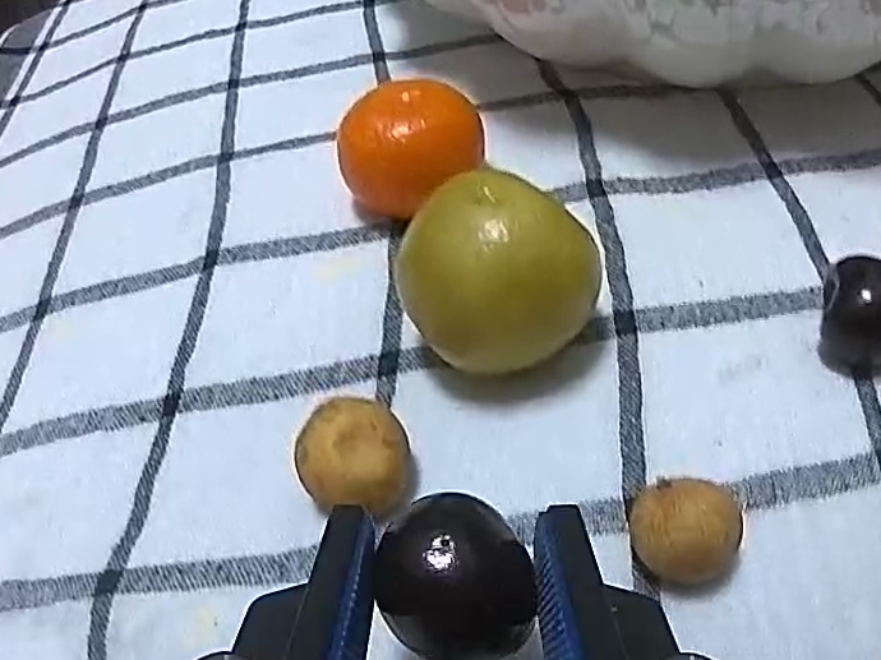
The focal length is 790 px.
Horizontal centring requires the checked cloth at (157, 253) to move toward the right.
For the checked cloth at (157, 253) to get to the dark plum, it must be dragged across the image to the right.
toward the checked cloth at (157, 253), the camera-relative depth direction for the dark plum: farther
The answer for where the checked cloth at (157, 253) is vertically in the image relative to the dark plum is up.
